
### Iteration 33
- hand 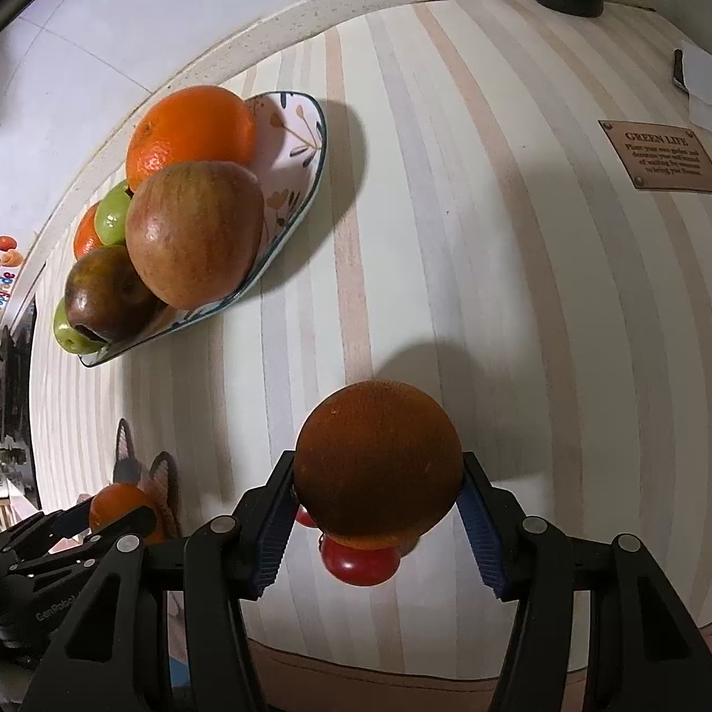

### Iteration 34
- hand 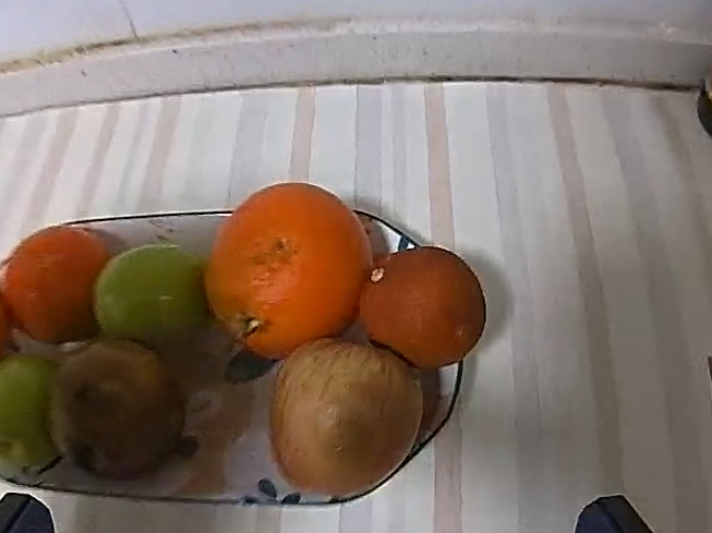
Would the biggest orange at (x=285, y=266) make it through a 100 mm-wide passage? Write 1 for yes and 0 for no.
1

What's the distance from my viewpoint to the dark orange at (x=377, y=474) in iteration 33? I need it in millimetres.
Looks like 85 mm.

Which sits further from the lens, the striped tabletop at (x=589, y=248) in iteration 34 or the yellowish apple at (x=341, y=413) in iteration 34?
The striped tabletop is the farther one.

